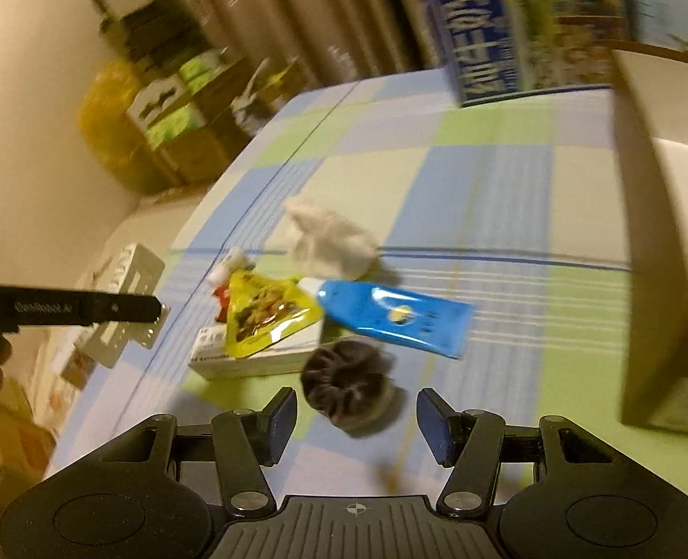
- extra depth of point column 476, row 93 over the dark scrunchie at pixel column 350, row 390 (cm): 21.3
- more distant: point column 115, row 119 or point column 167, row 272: point column 115, row 119
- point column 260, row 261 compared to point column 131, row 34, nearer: point column 260, row 261
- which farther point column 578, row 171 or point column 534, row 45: point column 534, row 45
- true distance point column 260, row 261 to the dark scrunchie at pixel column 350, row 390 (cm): 22.0
